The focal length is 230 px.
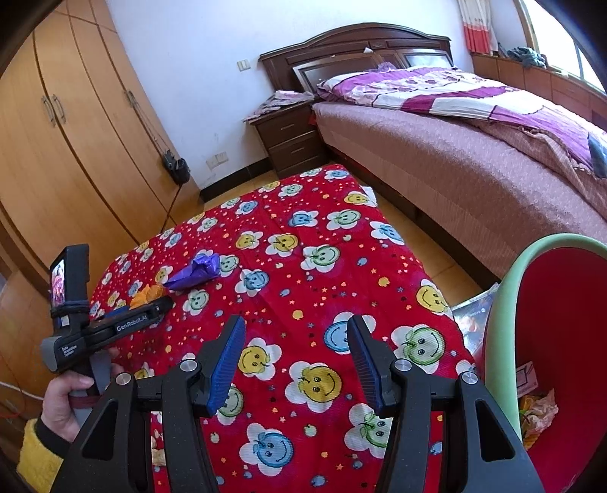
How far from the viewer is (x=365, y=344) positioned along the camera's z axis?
8.9 centimetres

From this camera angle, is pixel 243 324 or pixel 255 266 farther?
pixel 255 266

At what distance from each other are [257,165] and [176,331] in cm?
184.1

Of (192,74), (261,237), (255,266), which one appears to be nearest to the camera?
(255,266)

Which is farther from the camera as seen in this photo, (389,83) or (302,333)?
(389,83)

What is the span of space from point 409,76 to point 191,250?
5.959ft

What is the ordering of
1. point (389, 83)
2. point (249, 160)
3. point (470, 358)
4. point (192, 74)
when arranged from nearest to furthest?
point (470, 358), point (389, 83), point (192, 74), point (249, 160)

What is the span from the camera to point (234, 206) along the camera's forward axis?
36.9 centimetres

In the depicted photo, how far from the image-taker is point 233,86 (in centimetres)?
137.8

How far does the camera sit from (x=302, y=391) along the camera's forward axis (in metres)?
0.14

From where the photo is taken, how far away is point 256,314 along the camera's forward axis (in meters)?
0.20

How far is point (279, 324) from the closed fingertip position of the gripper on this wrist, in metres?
0.06

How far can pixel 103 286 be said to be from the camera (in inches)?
14.63

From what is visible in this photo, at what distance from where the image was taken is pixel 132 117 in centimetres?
93.0

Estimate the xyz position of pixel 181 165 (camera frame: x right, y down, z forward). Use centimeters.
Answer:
(-76.9, -62.2, 131.5)

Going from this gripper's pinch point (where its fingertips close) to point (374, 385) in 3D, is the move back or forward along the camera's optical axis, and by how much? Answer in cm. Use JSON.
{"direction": "back", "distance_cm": 6.0}

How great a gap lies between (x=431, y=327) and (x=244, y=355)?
14.2 cm

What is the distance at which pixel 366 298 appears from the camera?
0.17 metres

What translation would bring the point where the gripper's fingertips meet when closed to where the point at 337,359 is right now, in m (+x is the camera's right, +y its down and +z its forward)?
(0.025, 0.031, 0.019)

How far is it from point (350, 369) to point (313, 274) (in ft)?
0.31

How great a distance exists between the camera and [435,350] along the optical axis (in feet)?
0.40

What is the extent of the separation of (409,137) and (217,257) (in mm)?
749

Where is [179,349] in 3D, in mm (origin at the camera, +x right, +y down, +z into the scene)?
(-118, 89, 201)

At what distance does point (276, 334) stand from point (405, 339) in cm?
9.8

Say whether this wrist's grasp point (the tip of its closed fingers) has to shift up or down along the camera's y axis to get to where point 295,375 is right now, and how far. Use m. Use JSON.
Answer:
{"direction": "down", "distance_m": 0.044}

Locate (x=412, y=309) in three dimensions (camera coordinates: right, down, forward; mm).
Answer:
(81, 35, 149)

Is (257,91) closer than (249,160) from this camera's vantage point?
Yes
